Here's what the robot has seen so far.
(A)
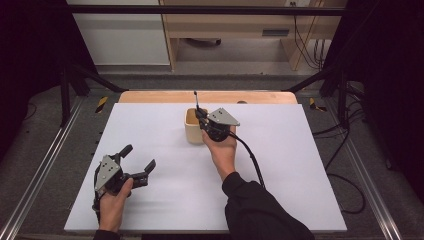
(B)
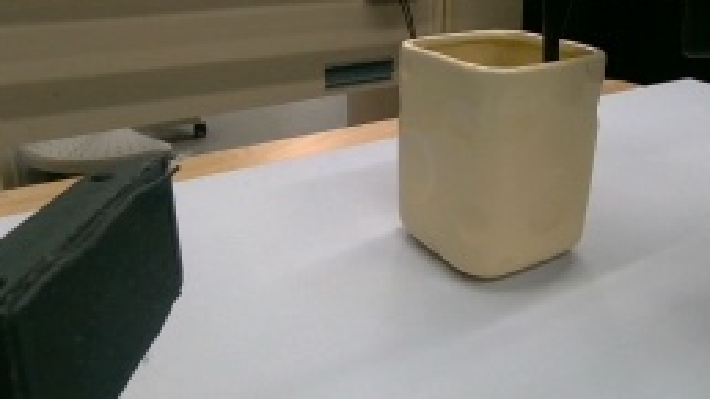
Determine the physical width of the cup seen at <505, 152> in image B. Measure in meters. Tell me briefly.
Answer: The breadth of the cup seen at <505, 152> in image B is about 0.097 m.
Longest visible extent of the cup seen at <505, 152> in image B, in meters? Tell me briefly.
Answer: At full length, the cup seen at <505, 152> in image B measures close to 0.136 m.
